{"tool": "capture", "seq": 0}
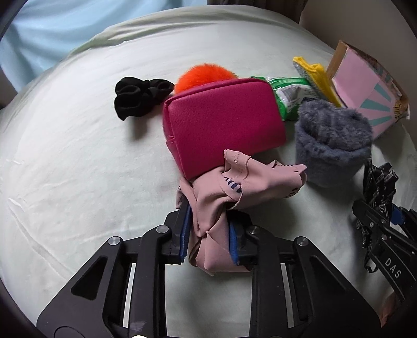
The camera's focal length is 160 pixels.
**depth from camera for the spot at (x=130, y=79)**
155 millimeters

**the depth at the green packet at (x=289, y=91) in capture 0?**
142 millimeters

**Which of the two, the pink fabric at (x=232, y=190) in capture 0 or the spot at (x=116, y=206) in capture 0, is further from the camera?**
The spot at (x=116, y=206) in capture 0

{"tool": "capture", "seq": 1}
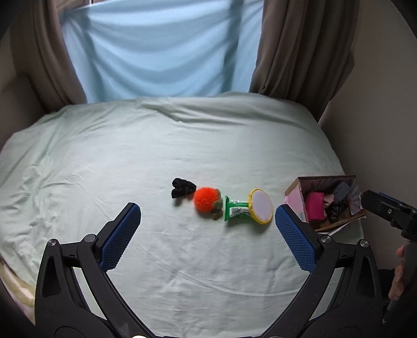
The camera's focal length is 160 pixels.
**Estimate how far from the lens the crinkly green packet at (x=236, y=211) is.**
409 millimeters

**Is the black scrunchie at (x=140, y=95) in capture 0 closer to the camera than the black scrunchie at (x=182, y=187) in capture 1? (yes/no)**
Yes

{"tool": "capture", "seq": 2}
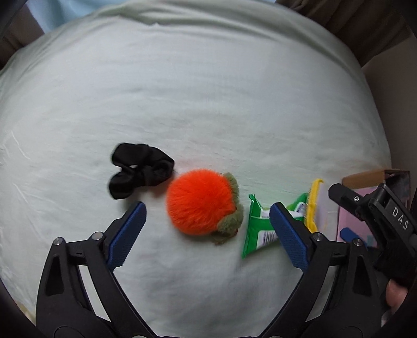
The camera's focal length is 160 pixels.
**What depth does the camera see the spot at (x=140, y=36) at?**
221 millimeters

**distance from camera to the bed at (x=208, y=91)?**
207 millimeters

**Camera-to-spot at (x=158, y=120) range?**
188 millimeters

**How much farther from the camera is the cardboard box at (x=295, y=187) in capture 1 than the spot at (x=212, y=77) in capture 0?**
282 millimeters

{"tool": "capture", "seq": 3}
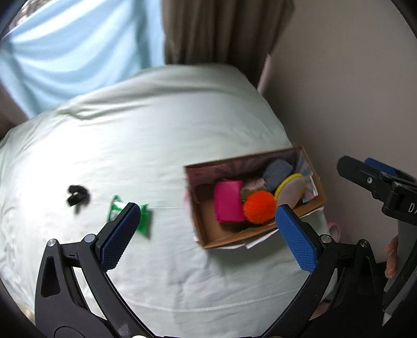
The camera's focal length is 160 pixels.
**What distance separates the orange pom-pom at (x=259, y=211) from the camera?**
294 millimeters

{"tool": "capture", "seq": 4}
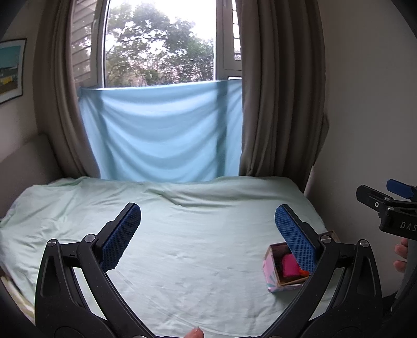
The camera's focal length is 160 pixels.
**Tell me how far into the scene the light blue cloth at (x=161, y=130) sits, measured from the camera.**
1022 millimeters

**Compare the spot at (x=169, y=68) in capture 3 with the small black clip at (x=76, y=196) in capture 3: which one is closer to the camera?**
The small black clip at (x=76, y=196) in capture 3

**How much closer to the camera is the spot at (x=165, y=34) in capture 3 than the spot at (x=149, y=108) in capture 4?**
478 millimeters

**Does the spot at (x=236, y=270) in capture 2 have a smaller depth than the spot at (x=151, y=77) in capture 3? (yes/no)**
Yes

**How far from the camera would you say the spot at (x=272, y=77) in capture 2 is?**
231 millimeters

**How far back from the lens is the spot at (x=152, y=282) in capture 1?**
303 millimeters

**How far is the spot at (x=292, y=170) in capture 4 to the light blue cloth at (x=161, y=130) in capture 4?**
939 millimeters

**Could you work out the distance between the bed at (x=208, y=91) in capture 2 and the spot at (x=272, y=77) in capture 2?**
123 millimeters

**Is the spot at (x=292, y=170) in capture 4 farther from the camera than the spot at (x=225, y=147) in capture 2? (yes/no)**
Yes

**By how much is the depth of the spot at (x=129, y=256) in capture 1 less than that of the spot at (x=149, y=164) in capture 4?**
771 millimeters

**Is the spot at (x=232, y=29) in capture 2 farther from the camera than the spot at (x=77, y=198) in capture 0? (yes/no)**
Yes

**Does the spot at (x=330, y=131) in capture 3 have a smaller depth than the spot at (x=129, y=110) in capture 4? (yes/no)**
Yes

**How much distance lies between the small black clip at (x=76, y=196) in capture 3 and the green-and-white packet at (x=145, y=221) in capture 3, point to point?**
219 millimeters

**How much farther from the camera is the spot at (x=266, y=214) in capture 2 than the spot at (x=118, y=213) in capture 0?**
39 millimeters

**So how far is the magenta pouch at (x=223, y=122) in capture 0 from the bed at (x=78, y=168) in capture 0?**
157 millimeters

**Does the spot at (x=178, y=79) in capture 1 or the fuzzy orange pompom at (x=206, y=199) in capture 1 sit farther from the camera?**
The spot at (x=178, y=79) in capture 1

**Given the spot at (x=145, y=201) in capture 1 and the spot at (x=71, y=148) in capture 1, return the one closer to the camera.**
The spot at (x=145, y=201) in capture 1

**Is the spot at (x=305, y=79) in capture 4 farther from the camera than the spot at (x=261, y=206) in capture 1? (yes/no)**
Yes

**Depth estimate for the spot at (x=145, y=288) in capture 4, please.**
399 millimeters

